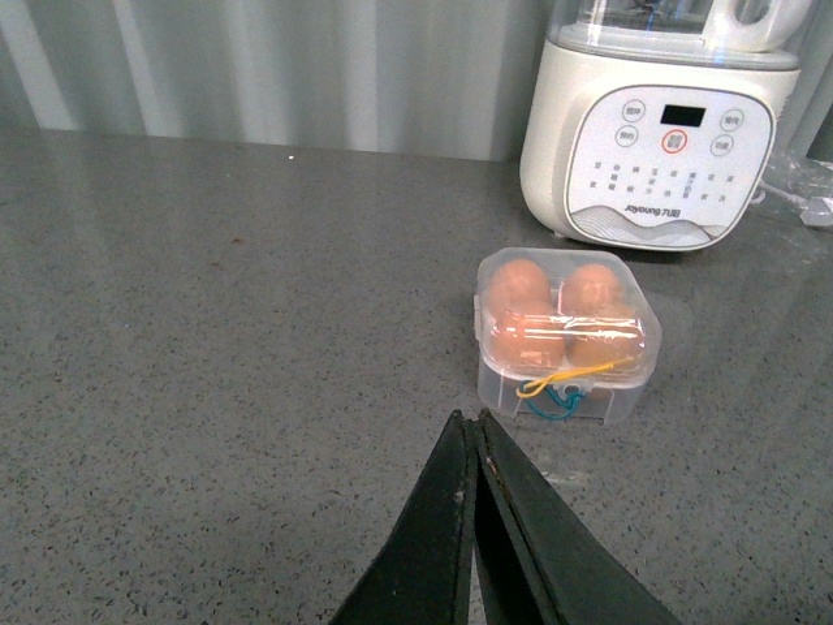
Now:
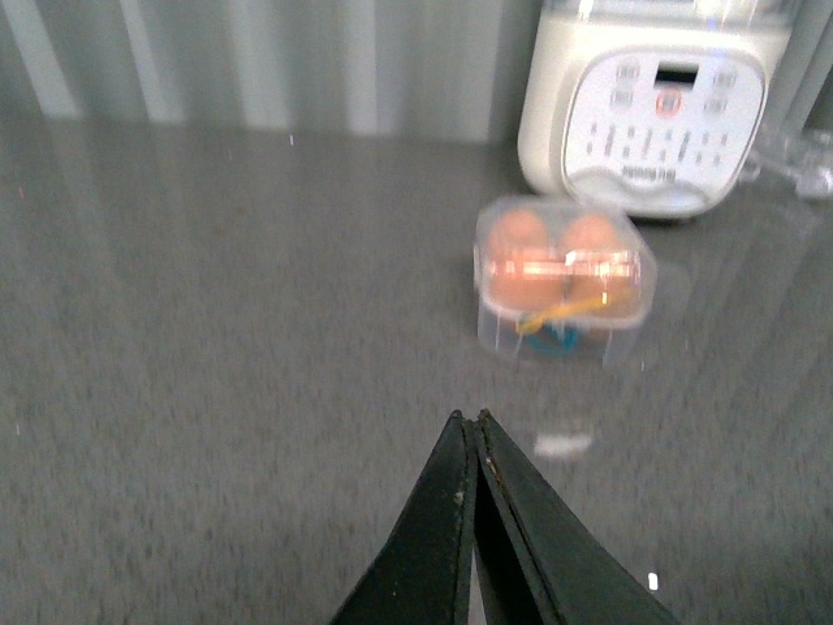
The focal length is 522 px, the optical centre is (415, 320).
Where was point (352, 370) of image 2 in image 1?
[350, 430]
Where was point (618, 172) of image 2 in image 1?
[623, 210]
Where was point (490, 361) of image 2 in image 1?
hidden
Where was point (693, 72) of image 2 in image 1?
[699, 112]
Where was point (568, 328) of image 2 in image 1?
[569, 391]
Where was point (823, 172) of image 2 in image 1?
[827, 201]
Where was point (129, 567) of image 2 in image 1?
out of view
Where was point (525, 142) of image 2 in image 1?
[528, 174]
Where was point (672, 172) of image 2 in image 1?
[677, 210]
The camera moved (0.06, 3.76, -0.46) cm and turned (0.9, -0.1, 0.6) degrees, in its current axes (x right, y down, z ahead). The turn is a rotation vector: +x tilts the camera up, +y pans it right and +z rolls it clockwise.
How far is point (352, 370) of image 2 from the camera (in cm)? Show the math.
Same point in image 1: (350, 430)
Lens distortion: small
Corrected for the turn = (350, 430) rotated by (-0.9, 0.1, -0.6) degrees = (352, 439)
Parallax in y = 439 − 370 = 69 px
Pixels from centre = 439 − 320 = 119 px
Depth = (focal length × move down − pixels from centre × move ahead) ÷ parallax = (522 × 3.76 − 119 × (-0.46)) ÷ 69 = (1962.72 − (-54.74)) ÷ 69 = 2017.46 ÷ 69 = 29.2 cm
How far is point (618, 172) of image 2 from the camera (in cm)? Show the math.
Same point in image 1: (623, 210)
Lens distortion: small
Corrected for the turn = (623, 210) rotated by (-0.9, 0.1, -0.6) degrees = (622, 216)
Parallax in y = 216 − 172 = 44 px
Pixels from centre = 216 − 320 = -104 px
Depth = (focal length × move down − pixels from centre × move ahead) ÷ parallax = (522 × 3.76 − (-104) × (-0.46)) ÷ 44 = (1962.72 − 47.84) ÷ 44 = 1914.88 ÷ 44 = 43.5 cm
